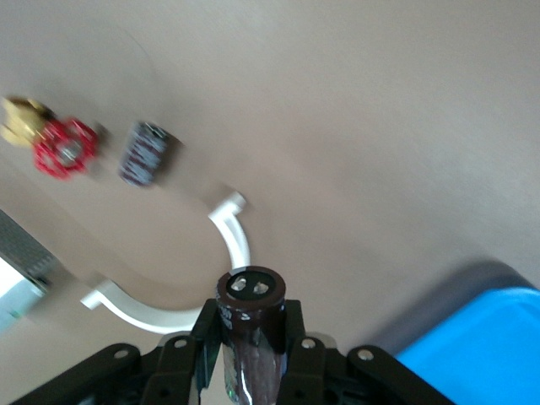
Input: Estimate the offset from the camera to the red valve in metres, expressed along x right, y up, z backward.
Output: [-0.159, 0.047, -0.253]
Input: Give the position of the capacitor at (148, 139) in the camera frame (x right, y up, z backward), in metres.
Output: [-0.096, 0.052, -0.253]
